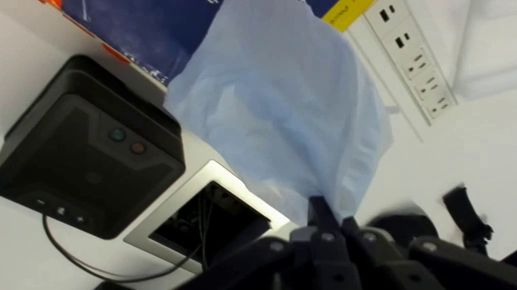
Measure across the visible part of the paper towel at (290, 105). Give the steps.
True size ≈ 7.2 cm
Opposite edges: (235, 171), (347, 40)
Size in the image = √((347 − 235)² + (171 − 40)²) = 172 px
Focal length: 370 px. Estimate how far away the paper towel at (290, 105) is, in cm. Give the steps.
Distance = focal length × true size ÷ size in the image = 370 × 7.2 ÷ 172 = 15.5 cm
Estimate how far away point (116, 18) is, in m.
0.26
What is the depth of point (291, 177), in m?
0.16
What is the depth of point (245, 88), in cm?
15.8
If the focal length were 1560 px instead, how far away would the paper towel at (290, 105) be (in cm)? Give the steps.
Distance = focal length × true size ÷ size in the image = 1560 × 7.2 ÷ 172 = 65.3 cm
